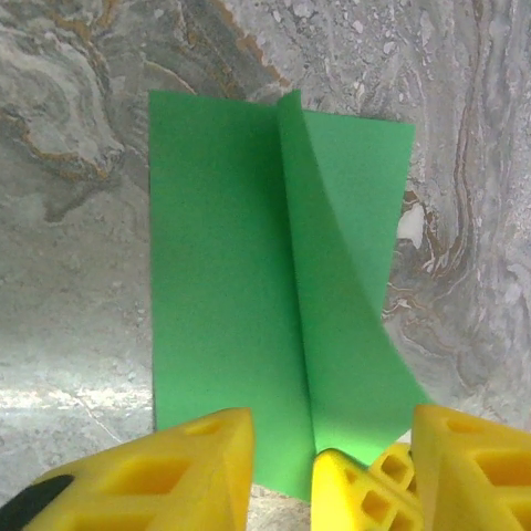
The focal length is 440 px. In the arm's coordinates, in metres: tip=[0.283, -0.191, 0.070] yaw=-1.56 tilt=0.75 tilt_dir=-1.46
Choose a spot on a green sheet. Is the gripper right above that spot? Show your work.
Green sheet: pixel (276, 198)
Where the gripper would land: (203, 331)
Error right in the picture ≈ 0.028 m
Error up in the picture ≈ 0.037 m
Picture right, in the arm's axes = (cos(yaw), sin(yaw)) = (cos(-1.56), sin(-1.56)) = (0.011, -1.000)
Picture up, in the arm's axes = (-sin(yaw), cos(yaw)) = (1.000, 0.011)
Move = error right · picture right + error up · picture up = 0.028 · (0.011, -1.000) + 0.037 · (1.000, 0.011) = (0.037, -0.028) m
Target = tip + move = (0.283, -0.191) + (0.037, -0.028) = (0.320, -0.219) m
Length of the move = √(0.037² + (-0.028)²) = 0.046 m
Lined up (within 0.02 m)? 0.046 ≥ 0.02, so no
